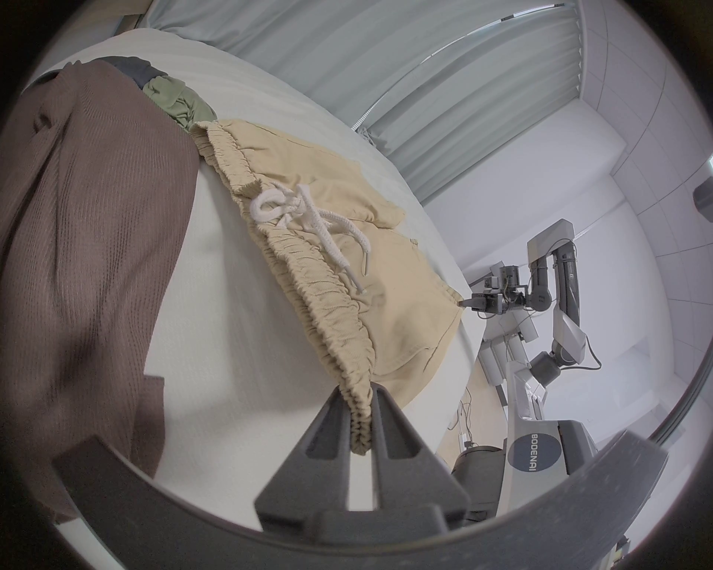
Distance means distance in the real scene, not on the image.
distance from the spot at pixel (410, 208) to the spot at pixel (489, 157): 1.82 meters
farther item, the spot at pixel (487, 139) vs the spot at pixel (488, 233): The spot at pixel (488, 233)
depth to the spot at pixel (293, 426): 0.11 meters
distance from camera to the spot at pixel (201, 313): 0.11 meters
